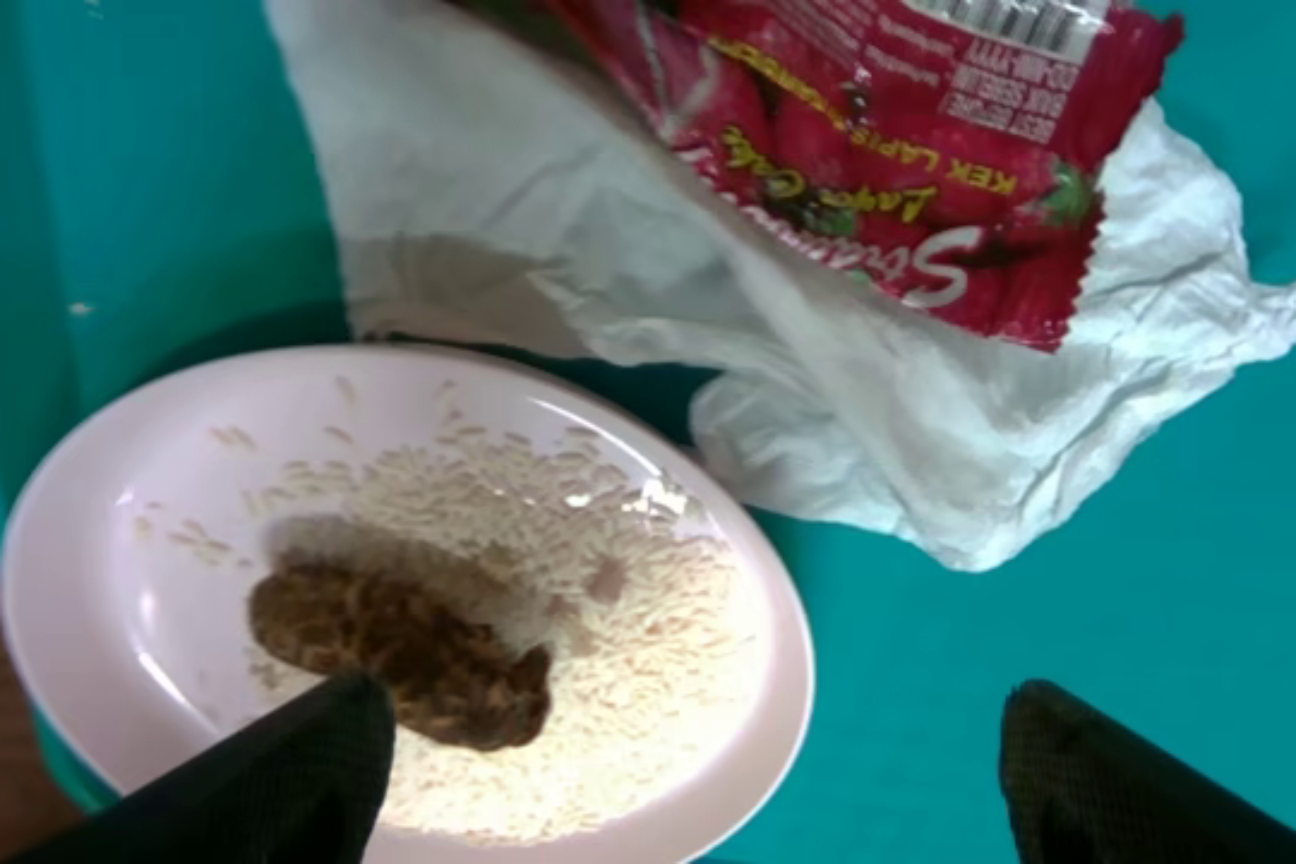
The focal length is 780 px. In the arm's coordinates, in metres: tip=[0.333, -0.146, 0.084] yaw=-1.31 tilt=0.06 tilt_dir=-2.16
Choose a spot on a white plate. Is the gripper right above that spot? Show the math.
White plate: pixel (118, 613)
Going straight down, the gripper lands at: (685, 429)
Offset right in the image ≈ -0.142 m
Offset up in the image ≈ -0.057 m
Image right, in the arm's axes = (cos(yaw), sin(yaw)) = (cos(-1.31), sin(-1.31)) = (0.258, -0.966)
Image up, in the arm's axes = (-sin(yaw), cos(yaw)) = (0.966, 0.258)
Move = offset right × image right + offset up × image up = -0.142 × (0.258, -0.966) + (-0.057) × (0.966, 0.258) = (-0.092, 0.122) m
Goal = tip + move = (0.333, -0.146) + (-0.092, 0.122) = (0.241, -0.024) m
Length of the move = √((-0.092)² + 0.122²) = 0.153 m
Lined up (within 0.02 m)? 0.153 ≥ 0.02, so no
